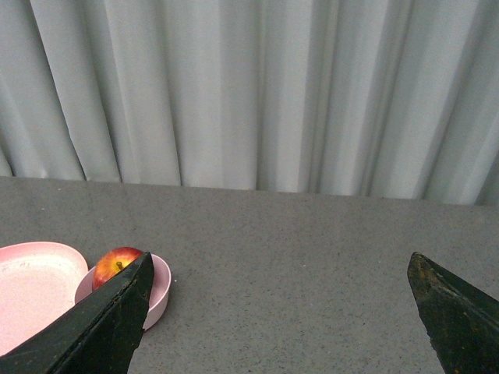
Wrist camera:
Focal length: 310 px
distance left right from fingers to the apple @ (x=120, y=257)? (in cm)

Left: 16.9 cm.

The bowl @ (x=160, y=291): left or right of the hand?

Left.

What forward distance along the gripper's axis separates the fingertips from the apple @ (x=120, y=257)? (in cm)

About 21.3 cm.

What's the forward offset of the bowl @ (x=160, y=291) from the fingertips along the tool axis? (in cm)

About 21.7 cm.

on the wrist cam picture how far up or down is the bowl @ (x=160, y=291) from where the fingers aim
(in cm)

Down: 25.8 cm.

